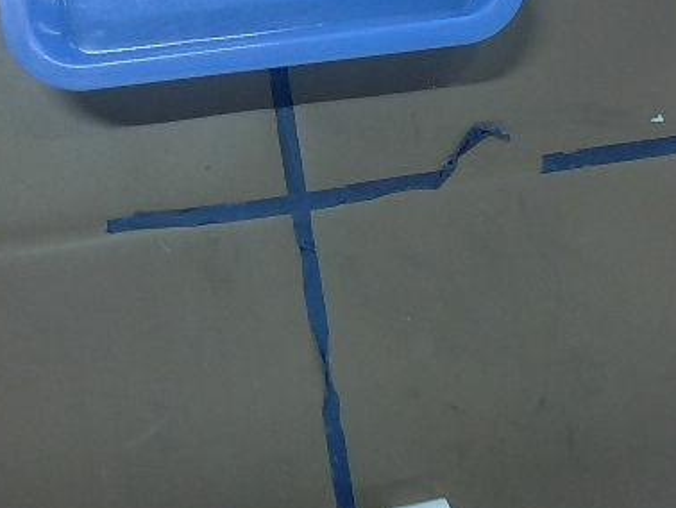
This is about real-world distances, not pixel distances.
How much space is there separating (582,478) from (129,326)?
0.258 m

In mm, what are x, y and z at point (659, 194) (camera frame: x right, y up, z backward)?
(177, 33, -442)

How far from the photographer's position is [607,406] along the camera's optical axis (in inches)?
17.47

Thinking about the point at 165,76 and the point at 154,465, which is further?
the point at 154,465

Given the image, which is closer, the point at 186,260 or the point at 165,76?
the point at 165,76

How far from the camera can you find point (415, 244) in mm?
446

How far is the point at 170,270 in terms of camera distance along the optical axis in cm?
45.0

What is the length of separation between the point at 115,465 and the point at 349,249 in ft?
0.553

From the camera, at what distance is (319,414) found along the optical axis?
449 mm

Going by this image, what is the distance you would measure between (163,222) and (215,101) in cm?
7.1

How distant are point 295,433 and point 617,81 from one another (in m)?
0.261

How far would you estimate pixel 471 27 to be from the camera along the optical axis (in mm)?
415

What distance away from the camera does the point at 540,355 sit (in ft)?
1.459

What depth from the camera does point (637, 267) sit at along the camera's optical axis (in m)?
0.443

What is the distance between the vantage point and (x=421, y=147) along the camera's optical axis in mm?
446

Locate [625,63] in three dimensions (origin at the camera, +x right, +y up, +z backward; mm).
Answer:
(158, 105, -442)

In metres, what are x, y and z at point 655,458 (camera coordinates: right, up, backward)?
(0.175, -0.113, -0.443)

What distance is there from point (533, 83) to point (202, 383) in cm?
24.2

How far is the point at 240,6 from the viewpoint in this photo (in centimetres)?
44.9

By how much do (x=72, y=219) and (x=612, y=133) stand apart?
294 mm

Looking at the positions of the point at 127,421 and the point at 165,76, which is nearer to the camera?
the point at 165,76
